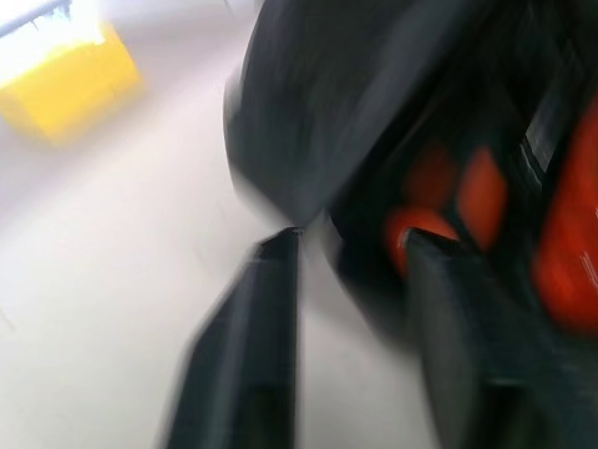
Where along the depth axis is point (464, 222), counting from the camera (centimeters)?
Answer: 11.4cm
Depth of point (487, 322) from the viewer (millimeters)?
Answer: 66mm
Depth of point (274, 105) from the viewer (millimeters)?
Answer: 117mm
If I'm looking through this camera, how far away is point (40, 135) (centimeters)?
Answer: 36.0cm
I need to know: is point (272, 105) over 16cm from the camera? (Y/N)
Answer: N
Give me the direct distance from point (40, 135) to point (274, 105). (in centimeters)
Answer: 30.6cm
